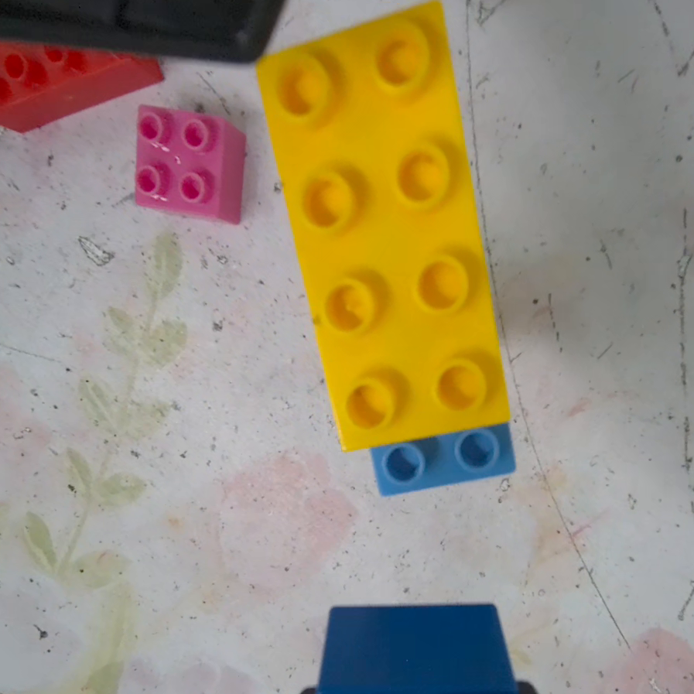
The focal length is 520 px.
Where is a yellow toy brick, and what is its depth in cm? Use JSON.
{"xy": [356, 93], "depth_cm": 8.4}
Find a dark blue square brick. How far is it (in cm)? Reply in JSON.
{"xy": [418, 689], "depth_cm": 8.1}
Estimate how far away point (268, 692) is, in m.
0.245
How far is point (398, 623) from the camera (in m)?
0.096
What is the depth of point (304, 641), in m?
0.238
